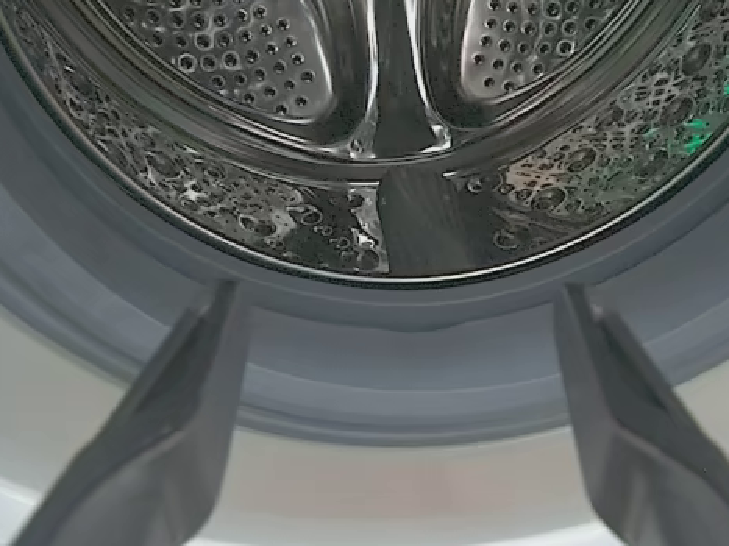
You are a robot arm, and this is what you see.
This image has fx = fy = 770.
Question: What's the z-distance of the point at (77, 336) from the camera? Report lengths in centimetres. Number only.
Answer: 23.5

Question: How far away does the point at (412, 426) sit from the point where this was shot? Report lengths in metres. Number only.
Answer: 0.268

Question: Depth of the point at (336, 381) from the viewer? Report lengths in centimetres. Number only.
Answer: 25.9

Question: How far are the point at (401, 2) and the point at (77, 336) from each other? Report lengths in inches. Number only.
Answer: 14.6

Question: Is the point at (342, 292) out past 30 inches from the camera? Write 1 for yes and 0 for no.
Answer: 0

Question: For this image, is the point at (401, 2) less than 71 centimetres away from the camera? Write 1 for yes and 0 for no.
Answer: 1

